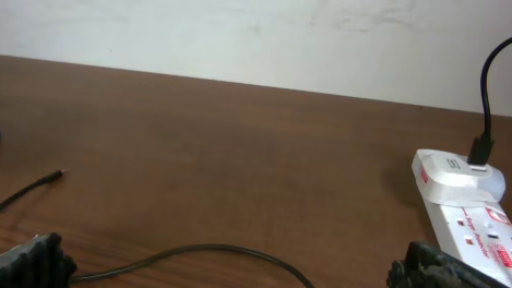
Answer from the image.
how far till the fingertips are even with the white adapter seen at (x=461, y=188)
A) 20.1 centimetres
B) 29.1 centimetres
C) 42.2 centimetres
A
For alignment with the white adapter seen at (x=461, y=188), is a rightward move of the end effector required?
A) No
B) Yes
B
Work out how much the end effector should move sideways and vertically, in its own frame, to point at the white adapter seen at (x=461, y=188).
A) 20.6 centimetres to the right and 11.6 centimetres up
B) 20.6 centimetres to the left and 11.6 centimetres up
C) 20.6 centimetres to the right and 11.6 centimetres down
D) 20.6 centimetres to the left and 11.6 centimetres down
C
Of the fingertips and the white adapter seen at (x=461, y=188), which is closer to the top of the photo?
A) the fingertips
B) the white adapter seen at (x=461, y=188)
B
